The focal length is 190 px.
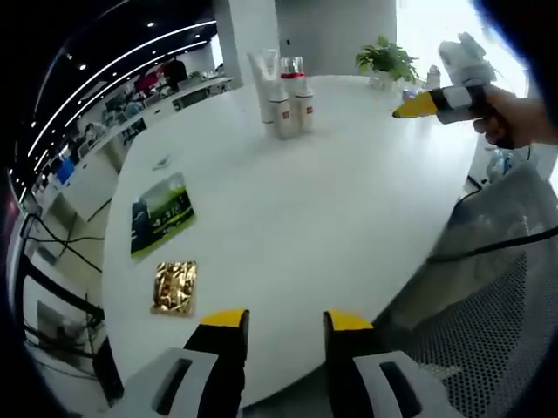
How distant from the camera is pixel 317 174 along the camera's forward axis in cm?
25.7

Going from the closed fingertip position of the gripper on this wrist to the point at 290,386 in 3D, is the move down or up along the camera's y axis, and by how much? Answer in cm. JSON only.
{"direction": "down", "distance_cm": 8.0}

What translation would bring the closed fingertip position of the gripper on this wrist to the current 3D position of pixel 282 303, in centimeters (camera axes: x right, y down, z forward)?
(-0.2, 1.8, 3.2)

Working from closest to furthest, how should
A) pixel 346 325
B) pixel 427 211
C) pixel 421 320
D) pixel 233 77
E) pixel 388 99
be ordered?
pixel 346 325, pixel 421 320, pixel 427 211, pixel 388 99, pixel 233 77

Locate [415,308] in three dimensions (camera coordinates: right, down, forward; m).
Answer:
(0.125, 0.079, 0.136)

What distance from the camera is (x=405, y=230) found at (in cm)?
18.9

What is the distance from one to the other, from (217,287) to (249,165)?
19.9 cm

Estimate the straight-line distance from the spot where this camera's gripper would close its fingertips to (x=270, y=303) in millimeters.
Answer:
39

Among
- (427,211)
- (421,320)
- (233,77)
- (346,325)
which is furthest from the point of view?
(233,77)

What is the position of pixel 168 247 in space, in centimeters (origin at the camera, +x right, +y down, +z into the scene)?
(-15.2, 2.6, 20.0)

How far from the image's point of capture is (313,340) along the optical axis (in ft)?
0.440

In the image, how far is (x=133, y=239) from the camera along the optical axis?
0.206 metres

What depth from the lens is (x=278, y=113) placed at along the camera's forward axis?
28.3cm

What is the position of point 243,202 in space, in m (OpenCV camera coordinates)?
(-0.057, -0.033, 0.234)

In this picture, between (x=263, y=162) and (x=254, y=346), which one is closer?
(x=254, y=346)

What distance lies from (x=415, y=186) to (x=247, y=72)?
9.100 feet

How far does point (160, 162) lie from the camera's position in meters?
0.351

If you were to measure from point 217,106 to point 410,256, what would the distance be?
799 millimetres

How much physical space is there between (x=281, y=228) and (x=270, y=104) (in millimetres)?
233

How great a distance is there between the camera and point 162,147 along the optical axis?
0.414m

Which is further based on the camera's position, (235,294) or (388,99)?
(388,99)

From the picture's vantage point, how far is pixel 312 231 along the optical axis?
0.200 metres

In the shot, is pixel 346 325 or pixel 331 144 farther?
pixel 331 144

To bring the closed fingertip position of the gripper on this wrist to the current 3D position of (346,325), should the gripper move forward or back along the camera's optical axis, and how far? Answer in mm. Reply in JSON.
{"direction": "back", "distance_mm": 41}

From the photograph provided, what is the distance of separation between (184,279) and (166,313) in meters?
0.044

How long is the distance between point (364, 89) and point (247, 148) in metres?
0.816

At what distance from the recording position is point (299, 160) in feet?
0.925
